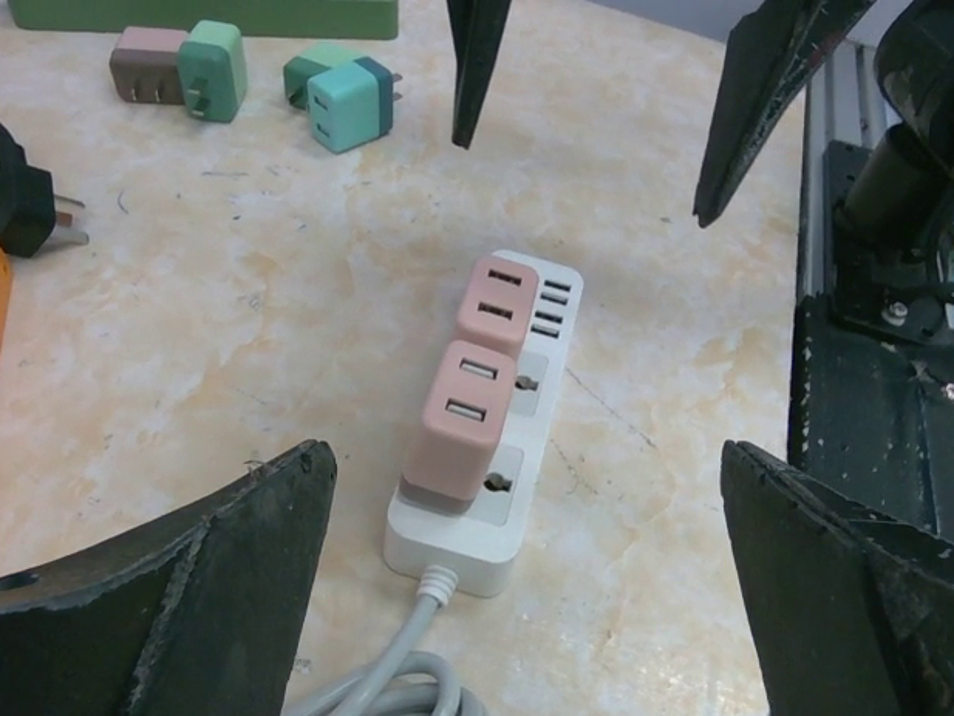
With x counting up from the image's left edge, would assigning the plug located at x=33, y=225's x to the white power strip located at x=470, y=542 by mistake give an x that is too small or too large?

too small

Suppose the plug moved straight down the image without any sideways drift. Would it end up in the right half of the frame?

no

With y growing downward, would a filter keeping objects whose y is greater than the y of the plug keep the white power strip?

yes

